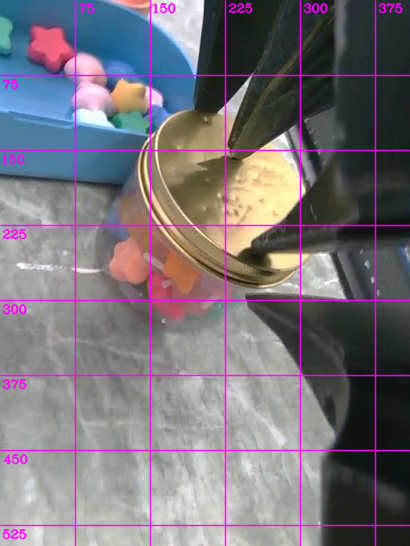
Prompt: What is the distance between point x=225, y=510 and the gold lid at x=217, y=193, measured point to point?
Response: 5.1 inches

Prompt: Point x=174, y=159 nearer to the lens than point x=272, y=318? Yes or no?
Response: no

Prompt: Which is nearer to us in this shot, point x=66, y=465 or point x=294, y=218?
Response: point x=294, y=218

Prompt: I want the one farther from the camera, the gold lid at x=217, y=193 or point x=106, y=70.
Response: point x=106, y=70

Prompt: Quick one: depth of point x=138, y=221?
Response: 6.0 inches

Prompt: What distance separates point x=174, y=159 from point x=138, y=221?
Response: 1.1 inches

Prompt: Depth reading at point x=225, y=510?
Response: 6.5 inches

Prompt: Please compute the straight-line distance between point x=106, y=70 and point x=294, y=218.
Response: 7.5 inches

